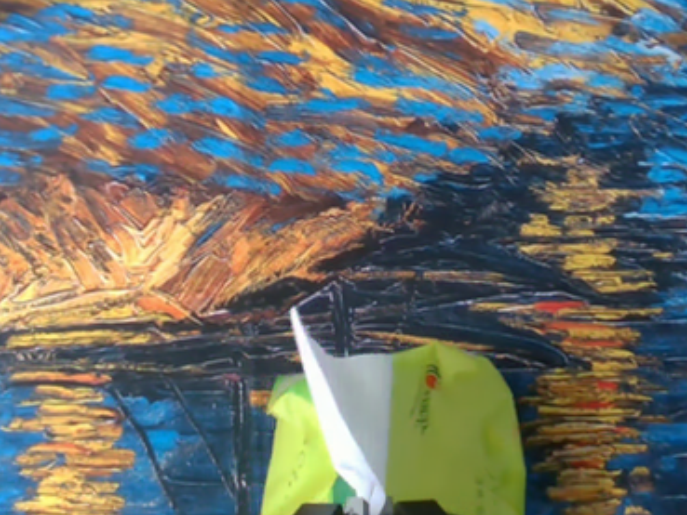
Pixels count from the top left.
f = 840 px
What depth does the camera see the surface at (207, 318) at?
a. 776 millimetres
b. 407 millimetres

b

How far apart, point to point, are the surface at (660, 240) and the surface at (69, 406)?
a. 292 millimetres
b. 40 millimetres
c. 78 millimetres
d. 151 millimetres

a

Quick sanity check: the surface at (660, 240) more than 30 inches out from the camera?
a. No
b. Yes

a

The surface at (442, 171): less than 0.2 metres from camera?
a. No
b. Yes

a

